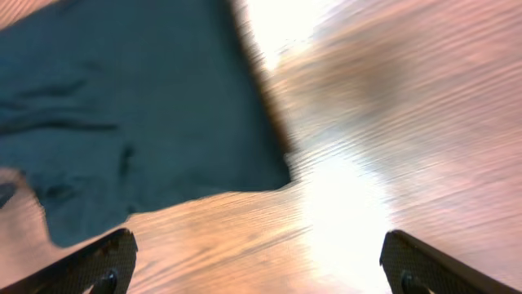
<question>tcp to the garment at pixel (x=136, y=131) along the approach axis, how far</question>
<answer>0.193 m.</answer>
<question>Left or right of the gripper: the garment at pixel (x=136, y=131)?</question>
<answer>Left.</answer>
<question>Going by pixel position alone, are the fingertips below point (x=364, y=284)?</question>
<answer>No.</answer>
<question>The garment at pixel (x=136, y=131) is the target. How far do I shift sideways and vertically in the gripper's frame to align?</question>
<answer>Left by 0.133 m; down by 0.034 m.</answer>
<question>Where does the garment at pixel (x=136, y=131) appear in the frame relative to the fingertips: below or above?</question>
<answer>Above.</answer>
